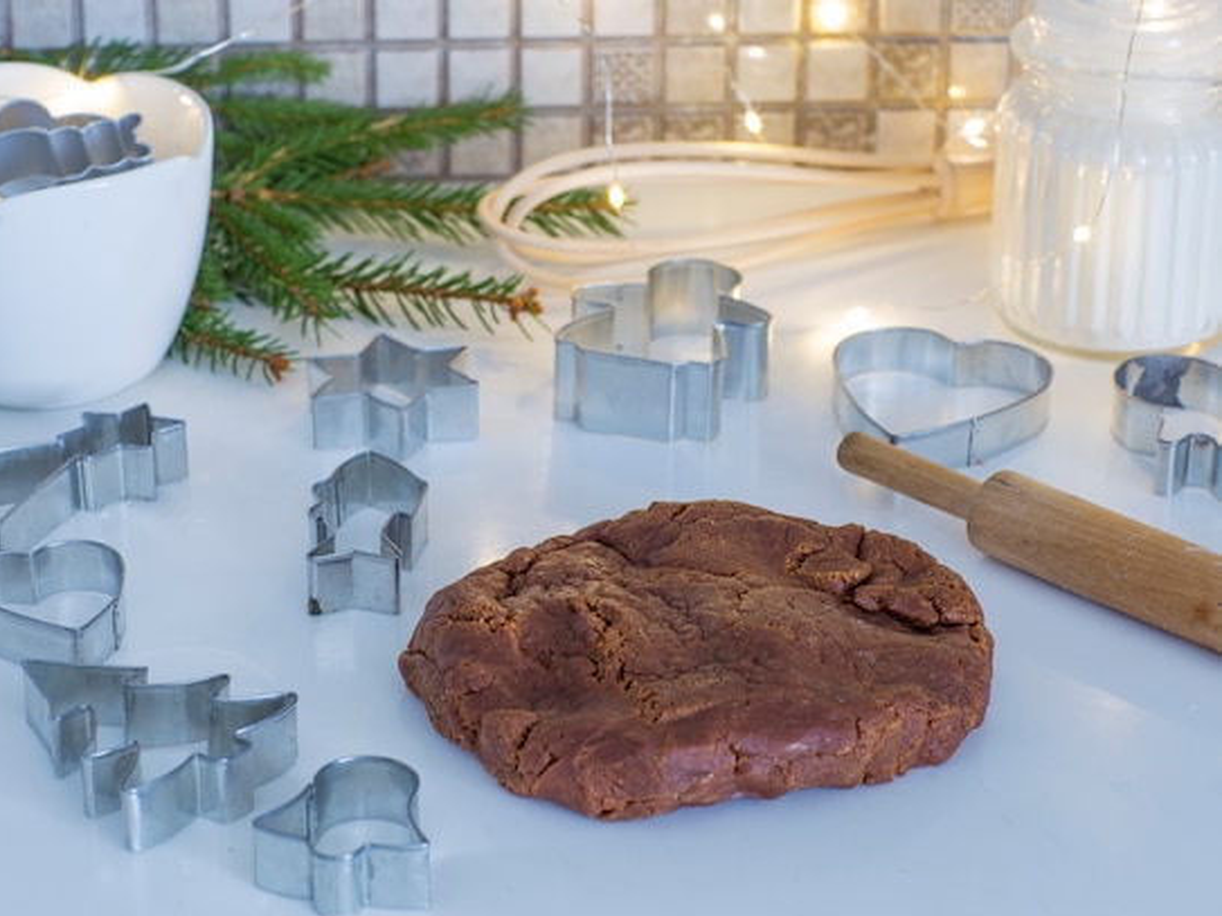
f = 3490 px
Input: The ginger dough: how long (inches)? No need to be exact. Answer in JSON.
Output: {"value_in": 7}
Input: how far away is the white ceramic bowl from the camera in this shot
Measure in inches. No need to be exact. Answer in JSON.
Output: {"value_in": 46}
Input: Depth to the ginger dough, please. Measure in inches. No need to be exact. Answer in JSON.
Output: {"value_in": 40}
